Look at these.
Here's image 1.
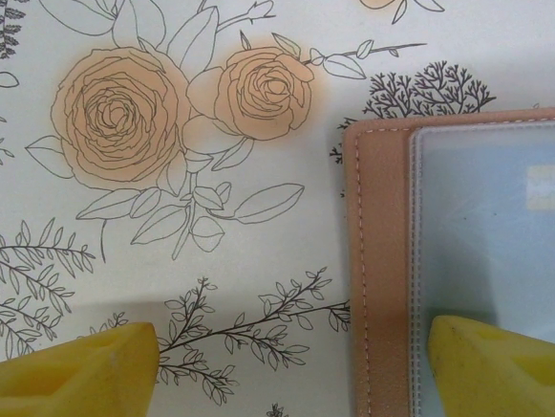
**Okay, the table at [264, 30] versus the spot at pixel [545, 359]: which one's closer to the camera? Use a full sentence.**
Between the table at [264, 30] and the spot at pixel [545, 359], the lens is nearest to the spot at pixel [545, 359].

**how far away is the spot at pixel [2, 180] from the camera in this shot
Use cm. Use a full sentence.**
In this image, the depth of the spot at pixel [2, 180] is roughly 10.8 centimeters.

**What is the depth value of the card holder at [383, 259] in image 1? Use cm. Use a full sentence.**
The camera is separated from the card holder at [383, 259] in image 1 by 9.4 centimeters.

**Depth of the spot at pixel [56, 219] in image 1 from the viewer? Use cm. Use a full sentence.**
The range from the camera to the spot at pixel [56, 219] in image 1 is 10.7 centimeters.

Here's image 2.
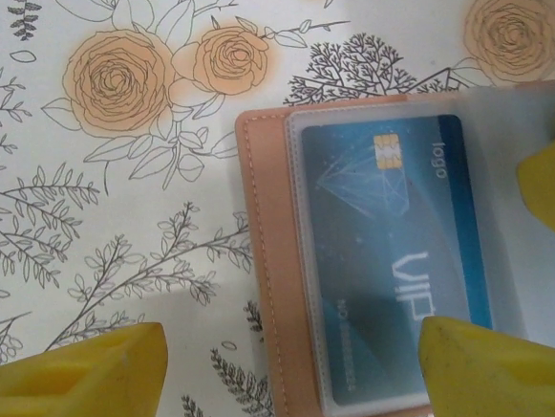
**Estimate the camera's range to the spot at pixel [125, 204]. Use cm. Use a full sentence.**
Relative to the camera, the spot at pixel [125, 204] sits at a depth of 13.1 centimeters.

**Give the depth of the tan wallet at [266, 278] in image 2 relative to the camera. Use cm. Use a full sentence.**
The estimated depth of the tan wallet at [266, 278] in image 2 from the camera is 12.5 centimeters.

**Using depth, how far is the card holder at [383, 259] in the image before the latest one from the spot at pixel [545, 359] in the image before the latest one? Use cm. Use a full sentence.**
The distance separating the card holder at [383, 259] in the image before the latest one and the spot at pixel [545, 359] in the image before the latest one is roughly 3.8 centimeters.

